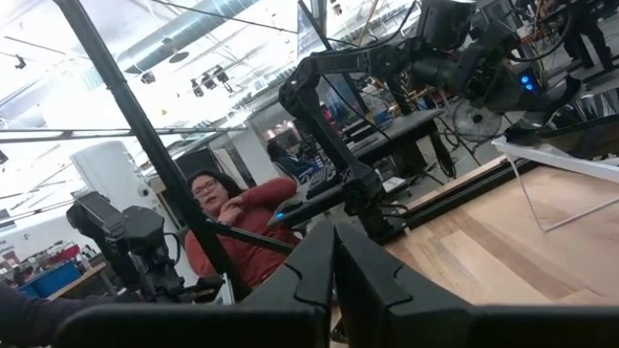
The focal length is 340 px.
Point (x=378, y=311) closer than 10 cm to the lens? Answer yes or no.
Yes
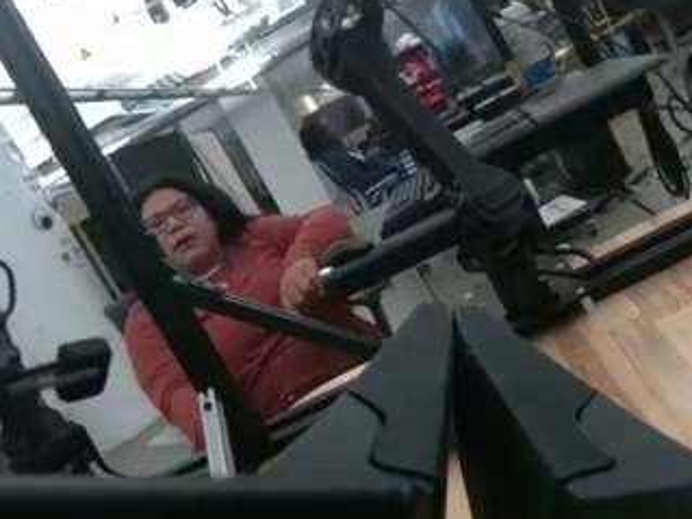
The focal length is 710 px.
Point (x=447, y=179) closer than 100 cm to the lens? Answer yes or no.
Yes
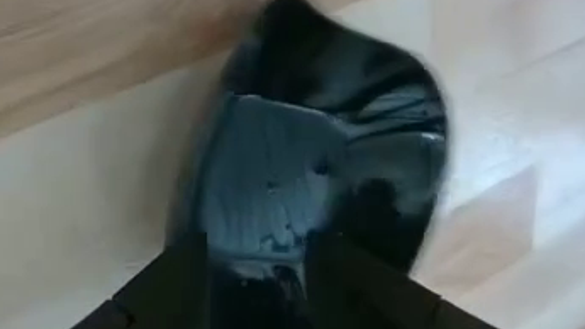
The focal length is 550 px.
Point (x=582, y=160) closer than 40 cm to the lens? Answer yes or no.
Yes
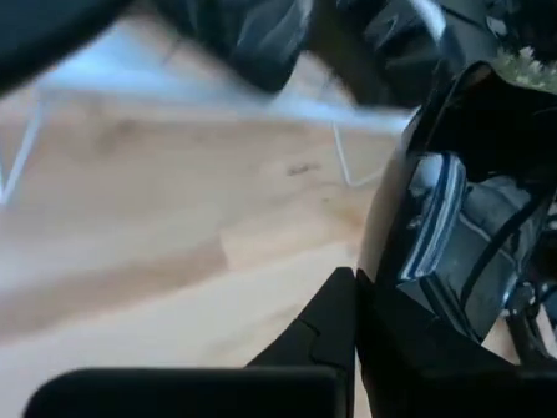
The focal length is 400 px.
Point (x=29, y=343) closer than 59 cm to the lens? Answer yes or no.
Yes
